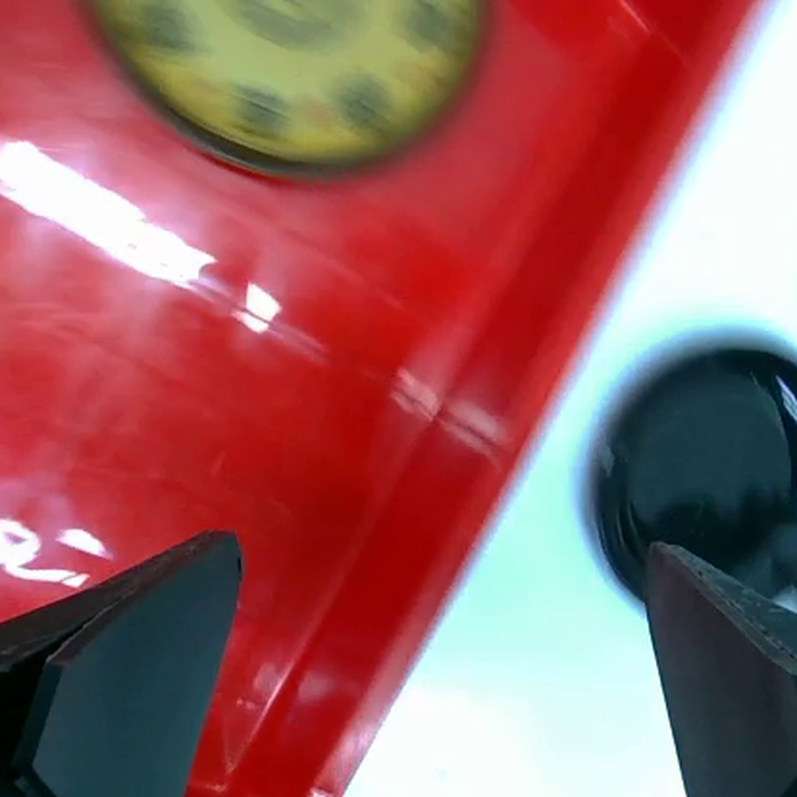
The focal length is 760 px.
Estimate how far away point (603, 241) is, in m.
0.278
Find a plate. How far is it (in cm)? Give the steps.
Location: (295, 77)
Edges: (139, 84), (459, 84)
Span in pixels = 459 - 139 = 320 px
Actual span ~ 12.2 cm
Distance from the camera = focal length * actual span / span in pixels = 760 * 12.2 / 320 = 29.0 cm
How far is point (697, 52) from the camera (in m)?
0.280
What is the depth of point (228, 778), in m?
0.343
